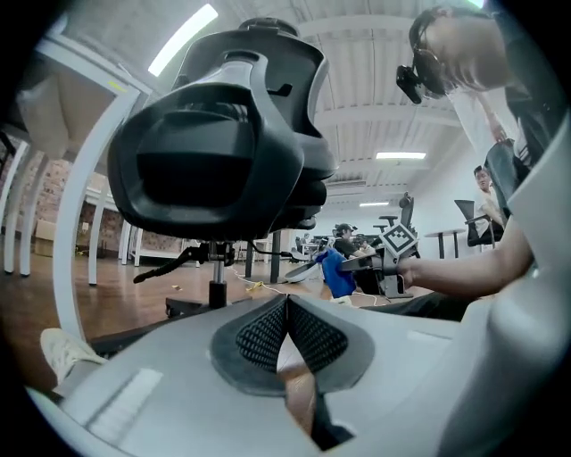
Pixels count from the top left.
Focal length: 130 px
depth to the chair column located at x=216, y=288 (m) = 0.322
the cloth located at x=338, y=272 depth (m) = 0.314
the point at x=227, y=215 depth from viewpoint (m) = 0.138
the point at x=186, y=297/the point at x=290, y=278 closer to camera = point at x=186, y=297
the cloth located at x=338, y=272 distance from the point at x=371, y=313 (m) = 0.273
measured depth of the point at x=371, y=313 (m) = 0.062
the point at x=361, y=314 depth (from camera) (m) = 0.063
